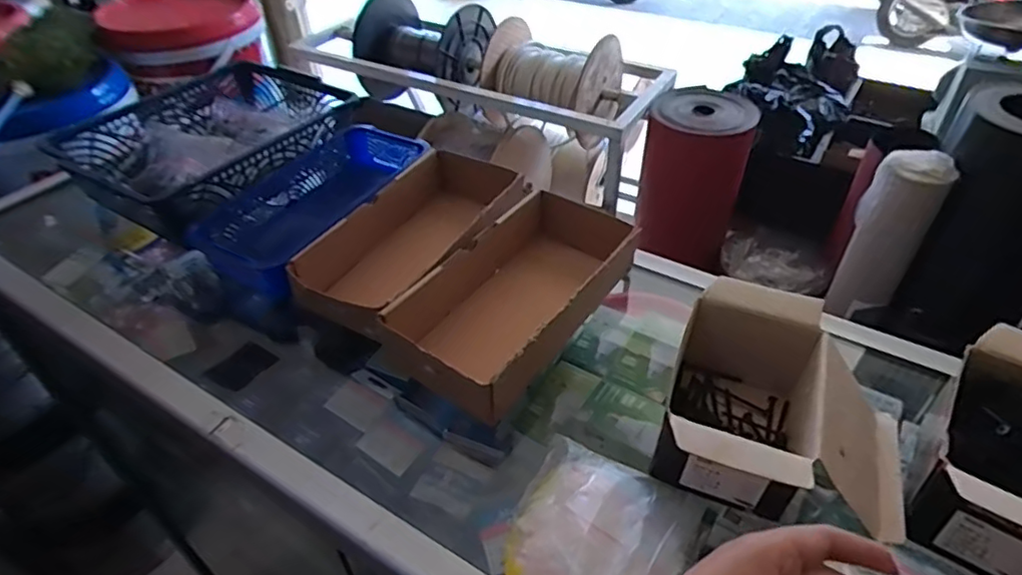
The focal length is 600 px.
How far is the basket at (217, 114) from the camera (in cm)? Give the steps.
Edge pixels: (88, 197), (354, 94)
Real size ≈ 36.0 cm
Size in pixels = √((354 − 88)² + (197 − 94)²) = 285 px
Depth = focal length × real size / size in pixels = 600 × 36.0 / 285 = 75.8 cm
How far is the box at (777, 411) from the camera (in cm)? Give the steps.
Edge pixels: (650, 464), (905, 528)
Real size ≈ 18.1 cm
Size in pixels = √((905 − 650)² + (528 − 464)²) = 263 px
Depth = focal length × real size / size in pixels = 600 × 18.1 / 263 = 41.3 cm
